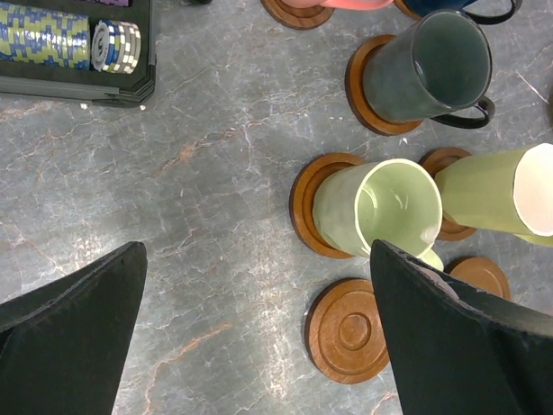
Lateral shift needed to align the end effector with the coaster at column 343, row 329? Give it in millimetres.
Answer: right by 89 mm
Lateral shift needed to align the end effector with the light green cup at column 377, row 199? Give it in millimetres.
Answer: right by 123 mm
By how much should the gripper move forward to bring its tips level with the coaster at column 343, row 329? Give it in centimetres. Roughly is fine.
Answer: 7 cm
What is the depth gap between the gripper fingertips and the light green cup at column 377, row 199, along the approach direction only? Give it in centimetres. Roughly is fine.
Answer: 17 cm
